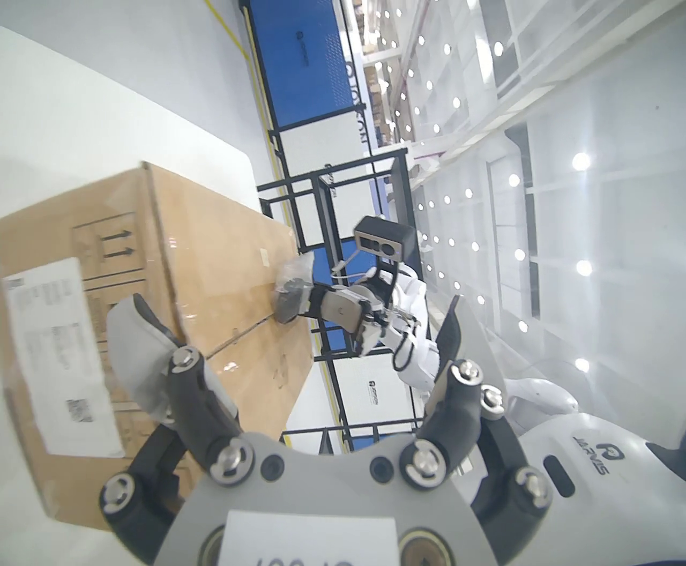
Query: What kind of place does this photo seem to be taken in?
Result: It is a large indoor industrial space, like a warehouse, with a high white ceiling.
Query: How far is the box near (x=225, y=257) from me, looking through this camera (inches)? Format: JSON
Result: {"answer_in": 8.5}
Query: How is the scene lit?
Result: It is brightly lit by many round white lights on the ceiling.
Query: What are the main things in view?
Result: Cardboard box with a label, gripper fingers, another robot arm, white robot body, dark metal frames, blue and white panels
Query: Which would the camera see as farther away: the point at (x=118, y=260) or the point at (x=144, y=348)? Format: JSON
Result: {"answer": "point at (x=118, y=260)"}
